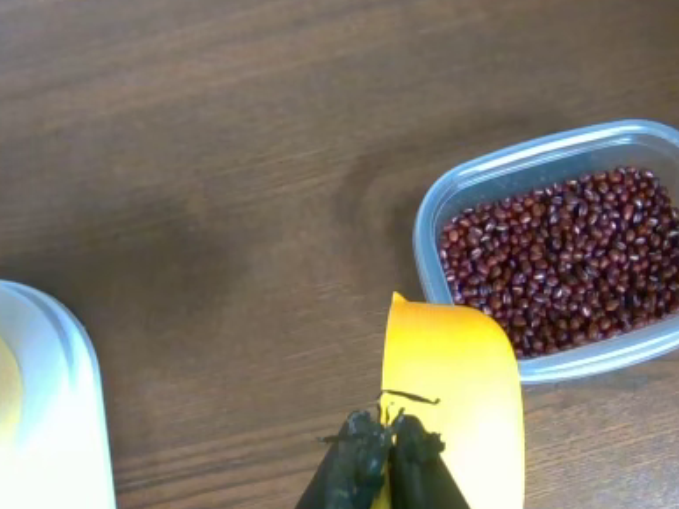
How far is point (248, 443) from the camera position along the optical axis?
1.104 feet

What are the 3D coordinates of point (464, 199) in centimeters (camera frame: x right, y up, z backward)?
(6.8, 3.0, -30.5)

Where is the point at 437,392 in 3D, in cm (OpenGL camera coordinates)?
(2.0, -2.8, -11.6)

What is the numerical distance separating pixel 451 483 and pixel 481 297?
0.786 ft

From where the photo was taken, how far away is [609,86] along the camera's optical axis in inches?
14.93

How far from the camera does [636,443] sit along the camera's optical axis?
308 mm

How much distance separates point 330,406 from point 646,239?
202 millimetres

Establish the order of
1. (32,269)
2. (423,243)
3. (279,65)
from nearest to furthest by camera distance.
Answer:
(423,243) → (32,269) → (279,65)

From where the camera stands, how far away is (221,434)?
13.38 inches

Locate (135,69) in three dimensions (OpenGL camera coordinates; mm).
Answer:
(-150, 138, -431)

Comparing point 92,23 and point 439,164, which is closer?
point 439,164

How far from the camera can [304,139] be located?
1.296ft

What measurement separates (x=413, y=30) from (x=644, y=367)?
280 mm

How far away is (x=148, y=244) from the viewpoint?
1.260 feet

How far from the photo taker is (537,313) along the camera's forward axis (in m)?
0.293

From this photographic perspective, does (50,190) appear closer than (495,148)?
No

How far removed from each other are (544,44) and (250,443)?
0.334 m

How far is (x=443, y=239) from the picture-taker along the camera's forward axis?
12.21 inches

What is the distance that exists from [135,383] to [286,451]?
0.332 feet

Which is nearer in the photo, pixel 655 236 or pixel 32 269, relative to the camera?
pixel 655 236

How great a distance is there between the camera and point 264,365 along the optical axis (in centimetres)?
34.9

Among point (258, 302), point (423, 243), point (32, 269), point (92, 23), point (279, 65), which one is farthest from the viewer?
point (92, 23)

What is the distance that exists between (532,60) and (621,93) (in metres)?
0.067
